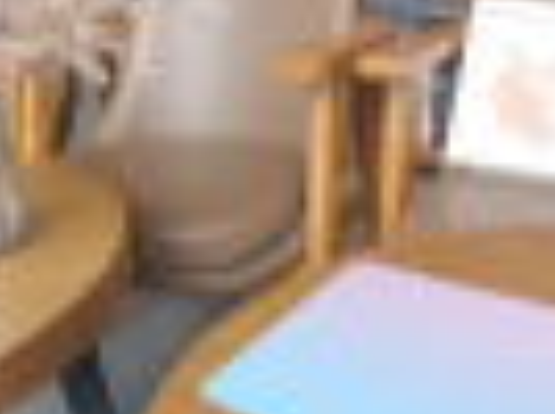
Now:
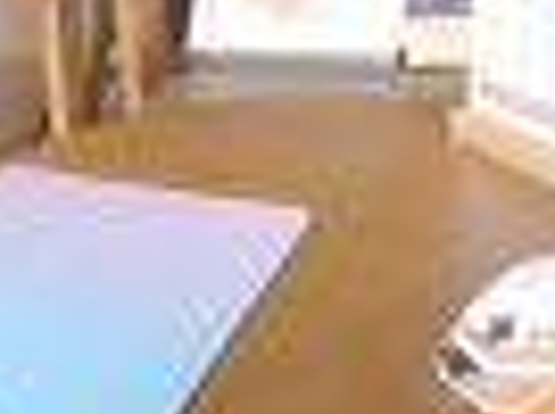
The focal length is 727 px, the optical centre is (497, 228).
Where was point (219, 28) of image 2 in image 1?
[472, 143]
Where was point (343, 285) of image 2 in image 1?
out of view
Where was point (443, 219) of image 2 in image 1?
out of view
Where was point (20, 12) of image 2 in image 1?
[259, 96]
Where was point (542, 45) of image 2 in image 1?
out of view
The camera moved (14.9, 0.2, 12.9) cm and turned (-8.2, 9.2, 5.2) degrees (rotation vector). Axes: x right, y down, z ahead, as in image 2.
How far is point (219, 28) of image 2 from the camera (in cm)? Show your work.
Same point in image 1: (472, 143)
Lens distortion: too large to triangulate
Depth by eye: about 90.6 cm
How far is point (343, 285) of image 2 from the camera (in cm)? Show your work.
Same point in image 1: out of view, so can't triangulate
Depth by eye: about 35.7 cm
